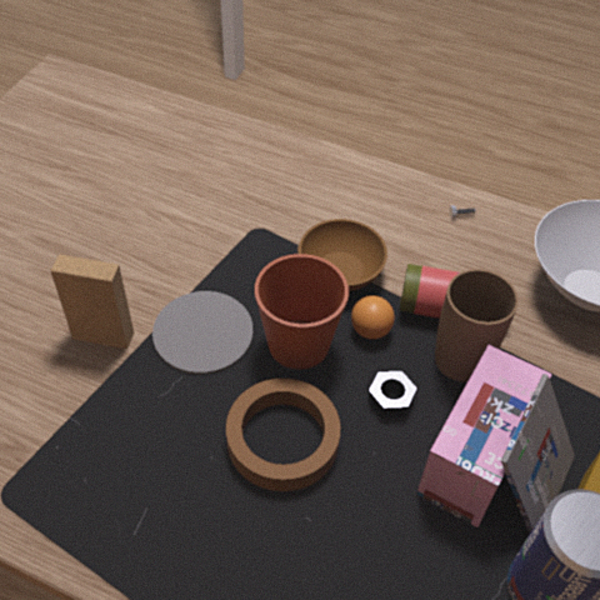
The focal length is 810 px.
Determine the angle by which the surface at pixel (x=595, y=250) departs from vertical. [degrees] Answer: 41
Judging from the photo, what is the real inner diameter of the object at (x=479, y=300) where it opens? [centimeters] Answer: 6
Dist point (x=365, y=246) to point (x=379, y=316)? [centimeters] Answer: 12
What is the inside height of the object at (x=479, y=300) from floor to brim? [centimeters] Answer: 10
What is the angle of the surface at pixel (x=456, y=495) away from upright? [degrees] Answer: 0
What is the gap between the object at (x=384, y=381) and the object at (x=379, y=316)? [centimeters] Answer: 4
